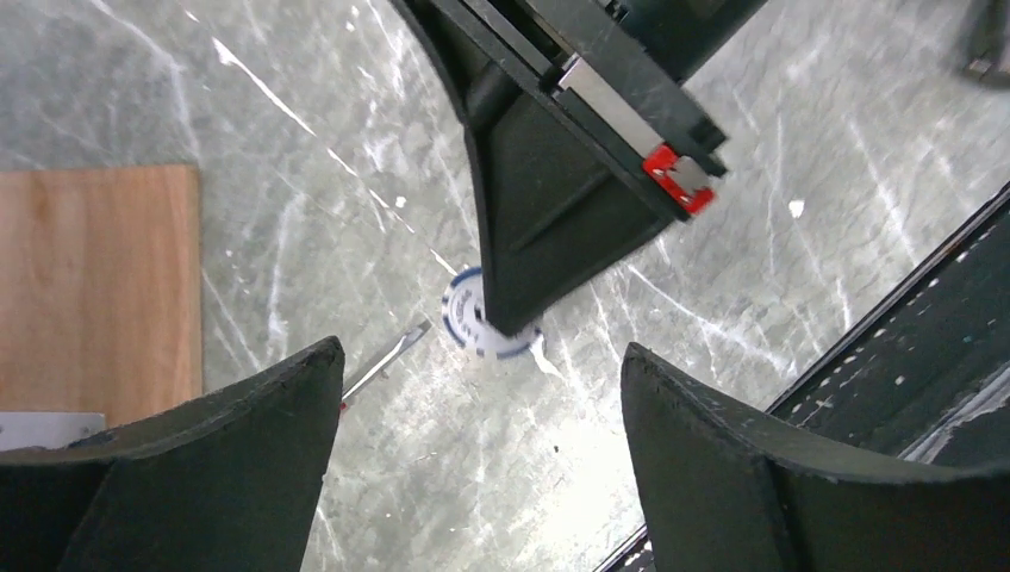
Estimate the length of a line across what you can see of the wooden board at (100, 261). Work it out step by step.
Actual size ≈ 16.8 cm
Edges: (100, 169), (100, 411)
Size in the image = 411 - 169 = 242 px
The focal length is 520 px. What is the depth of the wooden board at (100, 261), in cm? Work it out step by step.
Depth = focal length × actual size / size in the image = 520 × 16.8 / 242 = 36.1 cm
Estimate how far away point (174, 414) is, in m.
0.090
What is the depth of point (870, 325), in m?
0.301
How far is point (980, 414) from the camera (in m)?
0.290
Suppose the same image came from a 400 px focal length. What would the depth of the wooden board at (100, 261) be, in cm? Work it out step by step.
Depth = focal length × actual size / size in the image = 400 × 16.8 / 242 = 27.8 cm
